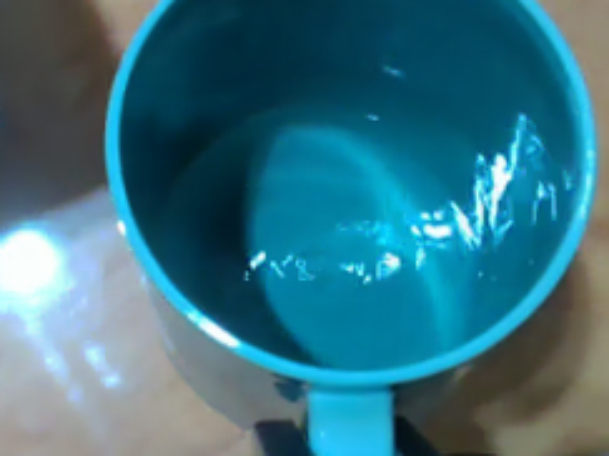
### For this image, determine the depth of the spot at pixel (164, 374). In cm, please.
The spot at pixel (164, 374) sits about 43.5 cm away.

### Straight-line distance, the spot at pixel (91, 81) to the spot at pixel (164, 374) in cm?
Somewhere around 11.9 cm.

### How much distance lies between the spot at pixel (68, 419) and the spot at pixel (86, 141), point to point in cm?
Approximately 10.9 cm.

